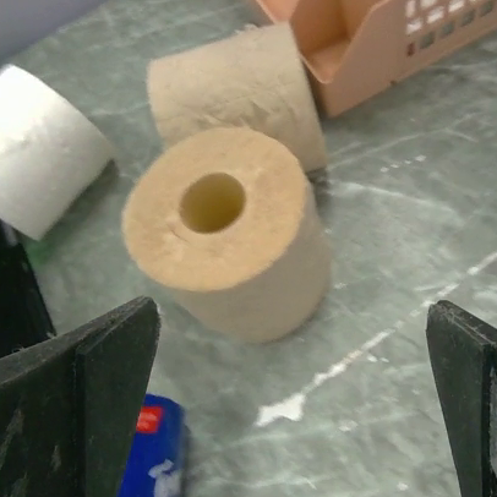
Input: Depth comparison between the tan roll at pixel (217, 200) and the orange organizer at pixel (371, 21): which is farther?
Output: the orange organizer
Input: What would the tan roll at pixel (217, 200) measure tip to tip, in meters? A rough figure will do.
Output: 0.14 m
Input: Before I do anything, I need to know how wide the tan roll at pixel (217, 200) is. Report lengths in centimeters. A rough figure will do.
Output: 10 cm
